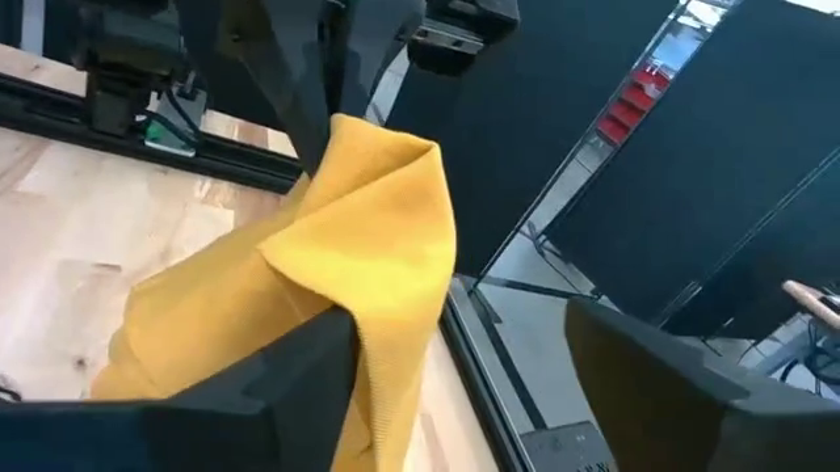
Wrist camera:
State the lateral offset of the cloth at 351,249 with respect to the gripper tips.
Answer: Left by 3.1 cm
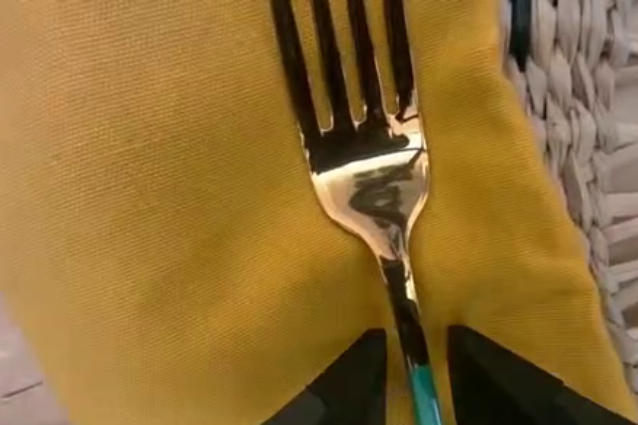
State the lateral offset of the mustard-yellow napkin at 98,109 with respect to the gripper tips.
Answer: Left by 6.7 cm
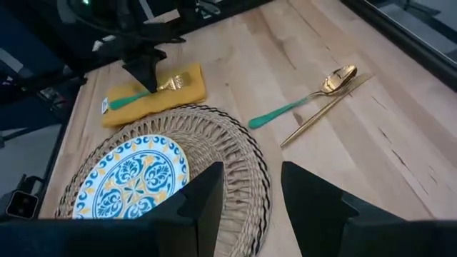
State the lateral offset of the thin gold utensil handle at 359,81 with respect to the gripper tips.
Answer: Right by 21.1 cm
